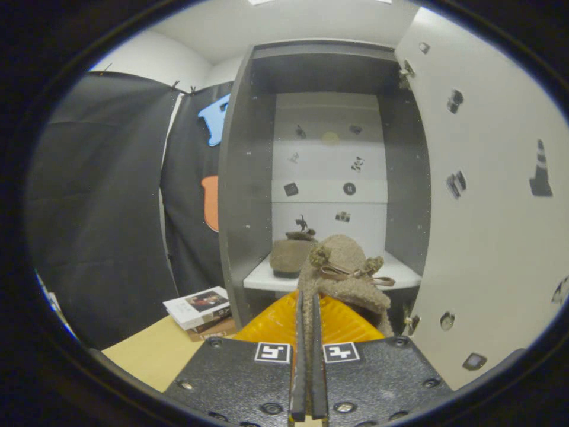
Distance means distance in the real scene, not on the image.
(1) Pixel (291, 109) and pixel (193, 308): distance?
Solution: roughly 804 millimeters
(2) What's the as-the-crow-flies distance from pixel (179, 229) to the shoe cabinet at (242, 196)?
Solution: ~703 millimeters
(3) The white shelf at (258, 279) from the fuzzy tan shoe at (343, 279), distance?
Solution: Looks like 251 millimeters.
